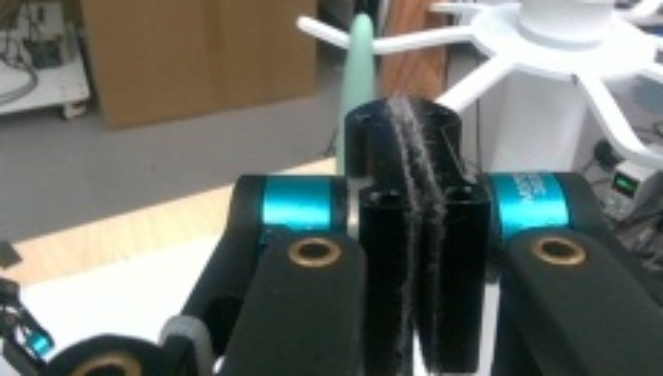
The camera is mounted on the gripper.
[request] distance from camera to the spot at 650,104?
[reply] 2255mm
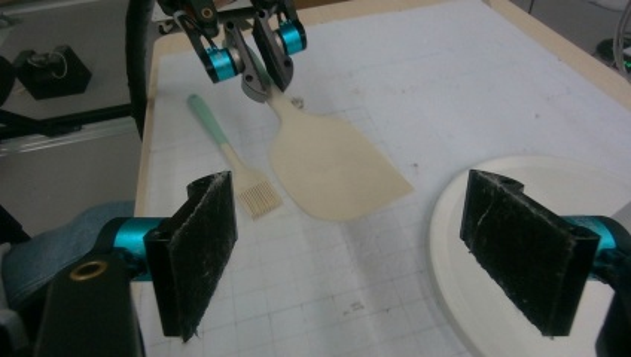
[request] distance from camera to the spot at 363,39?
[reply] 461mm
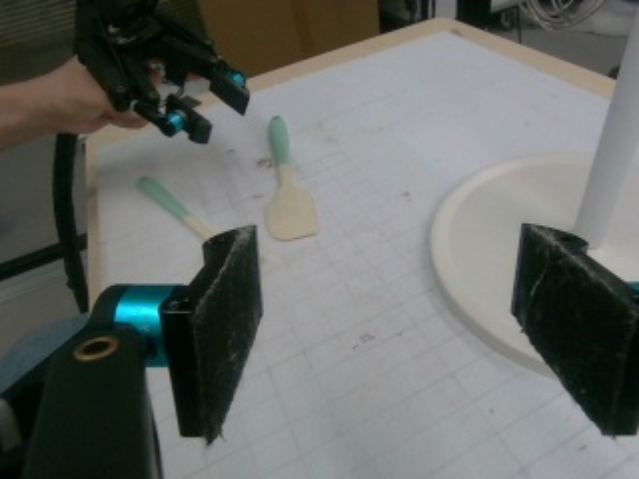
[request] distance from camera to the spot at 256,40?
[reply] 1790mm
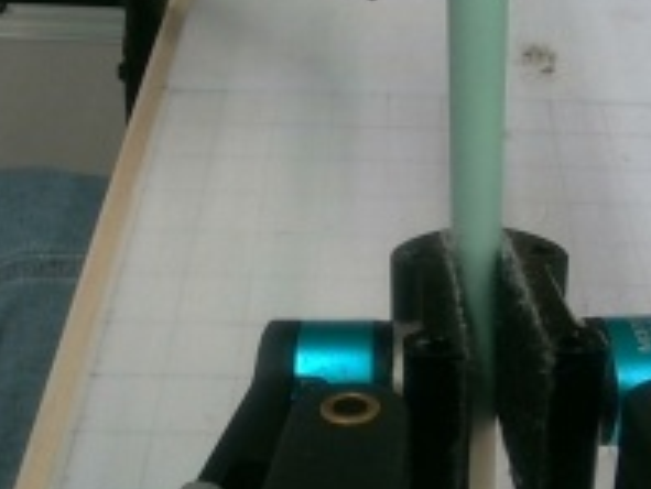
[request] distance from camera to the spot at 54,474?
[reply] 220mm
